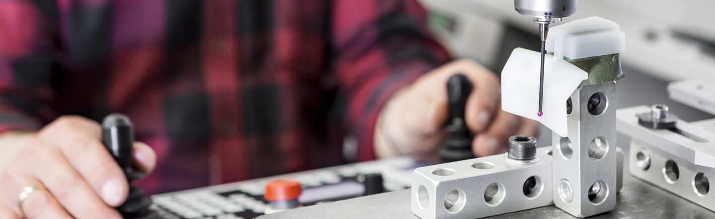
For my lab report, what is the width of the white nylon block at 529,87? Give it in mm.
Answer:
40 millimetres
If you measured the black joystick at 458,121 with a tape, what would you get along its longest side? Give it in mm.
Answer:
69 millimetres
Before I go further, how long is the black probe shaft at 543,54? Give it in mm.
Answer:
54 millimetres
Find which of the black joystick at 458,121 and the white nylon block at 529,87 lies farther from the camera.
Answer:
The black joystick
